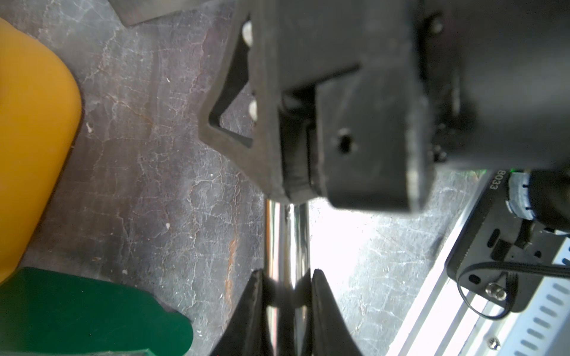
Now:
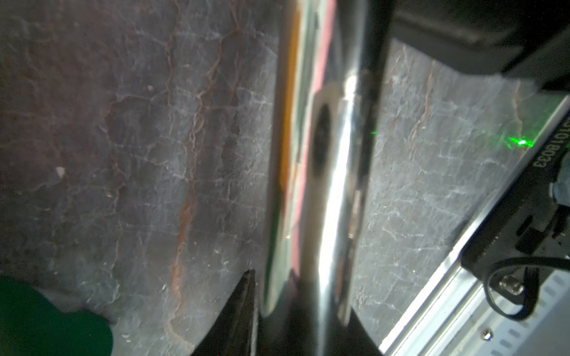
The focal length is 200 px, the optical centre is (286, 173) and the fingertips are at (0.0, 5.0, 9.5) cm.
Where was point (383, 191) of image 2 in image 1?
[363, 220]
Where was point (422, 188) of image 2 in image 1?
[394, 215]
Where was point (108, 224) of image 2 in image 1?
[190, 254]
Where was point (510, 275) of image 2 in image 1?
[494, 283]
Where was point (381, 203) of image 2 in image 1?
[363, 229]
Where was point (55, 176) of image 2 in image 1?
[165, 228]
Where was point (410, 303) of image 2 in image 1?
[407, 310]
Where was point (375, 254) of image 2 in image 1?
[366, 269]
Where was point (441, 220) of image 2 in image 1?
[417, 238]
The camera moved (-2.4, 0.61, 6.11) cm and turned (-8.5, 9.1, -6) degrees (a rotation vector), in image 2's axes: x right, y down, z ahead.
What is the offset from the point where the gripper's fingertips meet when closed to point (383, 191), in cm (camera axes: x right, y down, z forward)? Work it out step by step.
Match in image 1: (363, 220)
Lens distortion: small
Without the rotation = (363, 220) rotated by (8.5, -9.1, 6) degrees = (324, 194)
Shift in x = 324 - 383 = -59 px
Pixels from centre = 324 - 286 = 38 px
Depth = (focal length · move right - pixels from centre · move ahead) / shift = (200 · (-2.4) - 38 · 6.11) / (-59) = (-480 - 232.18) / (-59) = -712.18 / (-59) = 12.1 cm
Right of the camera = (x - centre x) · depth / focal length = (383 - 286) · 12.1 / 200 = 5.9 cm
Down from the camera = (y - centre y) · depth / focal length = (191 - 173) · 12.1 / 200 = 1.1 cm
From the fingertips = (right, down, depth) - fingertips = (5.9, 1.1, 12.1) - (0.0, 5.0, 9.5) = (5.9, -3.9, 2.6) cm
Is that point where the fingertips would close? no
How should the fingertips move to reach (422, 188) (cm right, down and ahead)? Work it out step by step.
Match in image 1: (394, 215)
Lens distortion: small
Without the rotation = (394, 215) rotated by (8.5, -9.1, 6) degrees = (351, 191)
Shift in x = 351 - 422 = -71 px
Pixels from centre = 351 - 286 = 65 px
Depth = (focal length · move right - pixels from centre · move ahead) / shift = (200 · (-2.4) - 65 · 6.11) / (-71) = (-480 - 397.15) / (-71) = -877.15 / (-71) = 12.4 cm
Right of the camera = (x - centre x) · depth / focal length = (422 - 286) · 12.4 / 200 = 8.4 cm
Down from the camera = (y - centre y) · depth / focal length = (188 - 173) · 12.4 / 200 = 0.9 cm
From the fingertips = (right, down, depth) - fingertips = (8.4, 0.9, 12.4) - (0.0, 5.0, 9.5) = (8.4, -4.1, 2.9) cm
Is that point where the fingertips would close? no
